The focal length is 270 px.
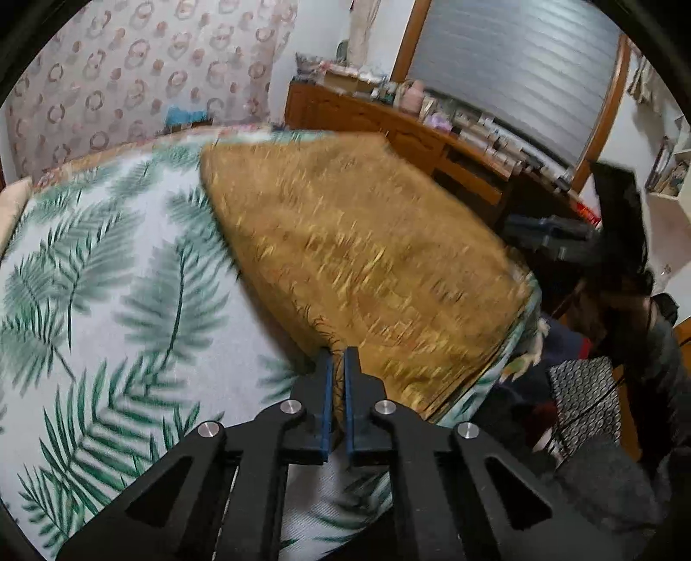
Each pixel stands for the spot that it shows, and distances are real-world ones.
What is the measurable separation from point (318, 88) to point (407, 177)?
183.4 cm

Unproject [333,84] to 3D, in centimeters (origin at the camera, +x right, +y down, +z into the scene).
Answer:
(-3.7, -143.8, 146.5)

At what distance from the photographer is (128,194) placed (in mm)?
218

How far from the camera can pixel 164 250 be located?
0.607 ft

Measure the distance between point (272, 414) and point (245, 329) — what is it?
98mm

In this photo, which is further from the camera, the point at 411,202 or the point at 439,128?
the point at 439,128

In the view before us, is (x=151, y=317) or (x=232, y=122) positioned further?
(x=232, y=122)

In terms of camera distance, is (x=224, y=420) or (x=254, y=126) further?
(x=254, y=126)

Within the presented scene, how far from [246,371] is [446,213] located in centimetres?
26.9

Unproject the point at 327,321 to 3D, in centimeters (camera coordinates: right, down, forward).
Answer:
(-0.6, 1.7, 14.8)

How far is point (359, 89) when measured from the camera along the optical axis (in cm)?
140.8

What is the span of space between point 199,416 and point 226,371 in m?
0.033

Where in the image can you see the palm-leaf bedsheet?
[108,281]

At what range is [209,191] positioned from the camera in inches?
8.95

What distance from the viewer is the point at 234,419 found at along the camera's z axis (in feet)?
0.412

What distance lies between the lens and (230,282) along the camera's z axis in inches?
7.27

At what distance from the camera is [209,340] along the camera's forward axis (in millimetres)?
151

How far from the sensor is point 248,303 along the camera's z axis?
17.7 cm

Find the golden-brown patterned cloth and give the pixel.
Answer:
(367, 250)
